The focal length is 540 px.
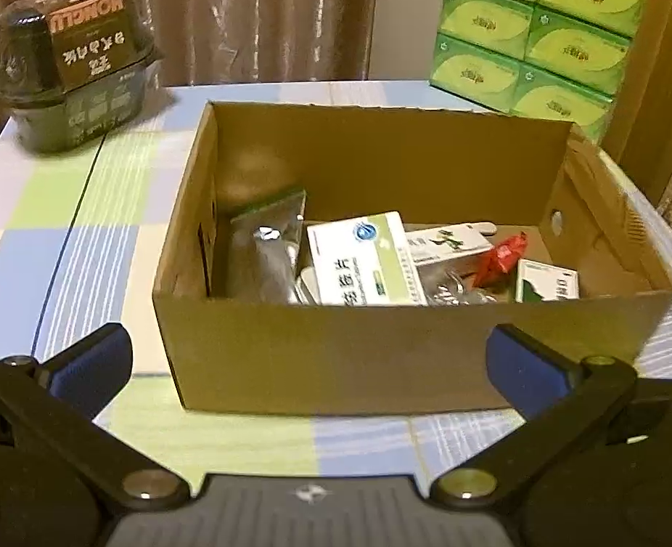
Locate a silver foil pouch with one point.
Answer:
(262, 243)

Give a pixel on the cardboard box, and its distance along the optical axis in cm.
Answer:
(416, 351), 31.5 cm

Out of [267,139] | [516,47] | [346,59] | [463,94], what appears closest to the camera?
[267,139]

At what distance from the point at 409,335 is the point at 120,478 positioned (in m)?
0.25

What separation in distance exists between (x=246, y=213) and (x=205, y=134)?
4.20 inches

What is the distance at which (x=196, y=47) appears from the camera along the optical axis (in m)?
1.45

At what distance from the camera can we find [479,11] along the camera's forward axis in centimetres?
62.1

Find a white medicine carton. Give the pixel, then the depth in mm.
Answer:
(367,261), 382 mm

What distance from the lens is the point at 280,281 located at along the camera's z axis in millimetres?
380

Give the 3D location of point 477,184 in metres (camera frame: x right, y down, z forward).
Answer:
(0.132, -0.080, 0.485)

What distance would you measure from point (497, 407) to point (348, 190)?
0.23 metres

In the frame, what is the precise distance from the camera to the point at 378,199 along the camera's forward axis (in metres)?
0.49

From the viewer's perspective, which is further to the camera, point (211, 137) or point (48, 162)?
point (48, 162)

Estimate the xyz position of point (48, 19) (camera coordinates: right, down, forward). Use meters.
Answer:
(-0.287, -0.244, 0.440)

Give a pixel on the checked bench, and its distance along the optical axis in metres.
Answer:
(44, 236), 0.465 metres

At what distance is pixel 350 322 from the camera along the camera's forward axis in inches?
11.48

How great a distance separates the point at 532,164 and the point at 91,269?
1.345 feet

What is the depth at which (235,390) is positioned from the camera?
13.50 inches

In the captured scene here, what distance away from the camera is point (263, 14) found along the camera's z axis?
55.04 inches

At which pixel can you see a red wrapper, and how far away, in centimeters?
(498, 258), 44.9 centimeters

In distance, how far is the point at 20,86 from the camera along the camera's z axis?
463mm

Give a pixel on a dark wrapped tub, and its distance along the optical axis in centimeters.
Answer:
(73, 75), 49.0 centimeters
